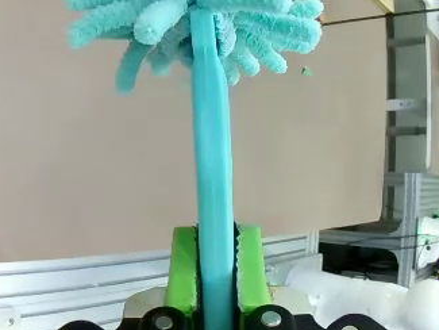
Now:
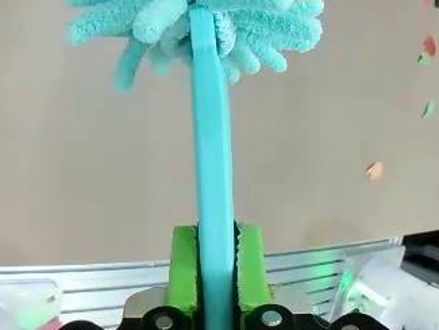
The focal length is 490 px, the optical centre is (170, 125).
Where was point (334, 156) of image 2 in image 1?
[244, 156]
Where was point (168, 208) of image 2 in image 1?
[112, 205]
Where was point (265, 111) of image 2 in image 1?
[181, 117]
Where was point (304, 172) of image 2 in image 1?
hidden
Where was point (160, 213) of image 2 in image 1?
[106, 209]
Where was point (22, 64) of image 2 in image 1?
out of view
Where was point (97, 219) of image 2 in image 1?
[55, 216]
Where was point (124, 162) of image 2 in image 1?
[72, 163]
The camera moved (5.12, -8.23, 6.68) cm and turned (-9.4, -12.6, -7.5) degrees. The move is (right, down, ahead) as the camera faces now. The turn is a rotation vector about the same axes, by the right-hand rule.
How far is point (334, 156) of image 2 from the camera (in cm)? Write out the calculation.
Same point in image 1: (244, 156)
Lens distortion: too large to triangulate
Depth ~ 59.8 cm
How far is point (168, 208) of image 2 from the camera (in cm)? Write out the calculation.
Same point in image 1: (112, 205)
Lens distortion: small
Corrected for the turn = (112, 205) rotated by (9.4, 12.6, 7.5) degrees = (216, 123)
Disparity in y = 123 - 208 = -85 px
Pixels from centre = 123 - 125 = -2 px
Depth = (focal length * move down - pixels from centre * move ahead) / disparity = (490 * (-8.23) - (-2) * 6.68) / (-85) = (-4032.7 - (-13.36)) / (-85) = -4019.34 / (-85) = 47.3 cm
